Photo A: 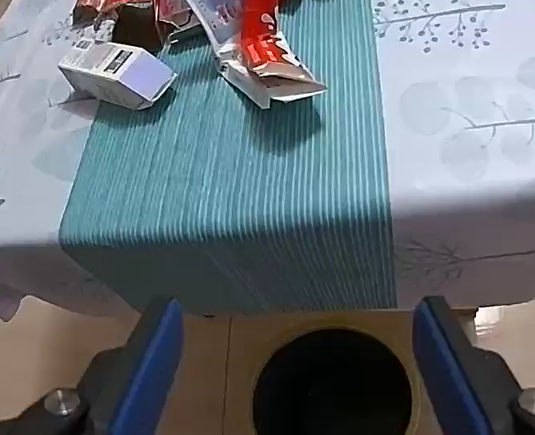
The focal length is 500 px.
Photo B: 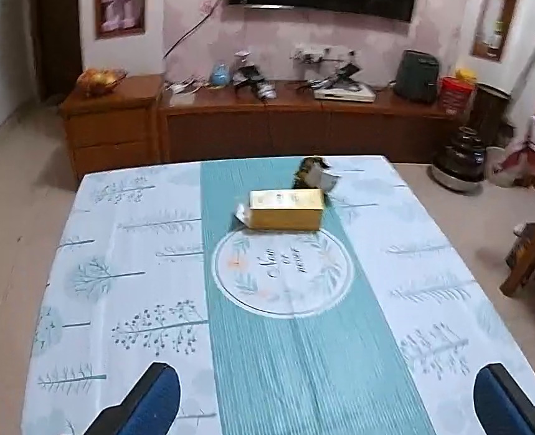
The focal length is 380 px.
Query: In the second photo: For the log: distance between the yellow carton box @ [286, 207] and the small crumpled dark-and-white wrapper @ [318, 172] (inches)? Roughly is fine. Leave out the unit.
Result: 4
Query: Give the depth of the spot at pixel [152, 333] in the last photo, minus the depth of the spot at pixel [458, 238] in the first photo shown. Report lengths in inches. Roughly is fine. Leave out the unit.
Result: 6
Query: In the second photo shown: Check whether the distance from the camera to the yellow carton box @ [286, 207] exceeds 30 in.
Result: no
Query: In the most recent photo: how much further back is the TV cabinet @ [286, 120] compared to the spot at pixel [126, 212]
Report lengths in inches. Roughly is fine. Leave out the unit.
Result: 50
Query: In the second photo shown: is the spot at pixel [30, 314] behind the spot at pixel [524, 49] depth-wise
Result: no
